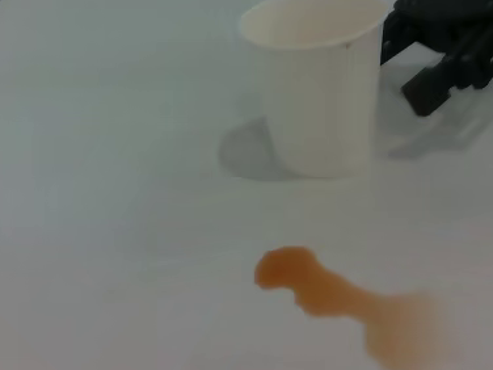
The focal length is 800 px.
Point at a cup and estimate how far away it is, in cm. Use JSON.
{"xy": [317, 78], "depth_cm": 37.2}
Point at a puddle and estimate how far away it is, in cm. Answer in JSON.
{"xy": [354, 303], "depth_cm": 33.1}
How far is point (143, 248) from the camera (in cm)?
38.8
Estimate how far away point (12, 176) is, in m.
0.470
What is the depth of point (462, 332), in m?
0.308
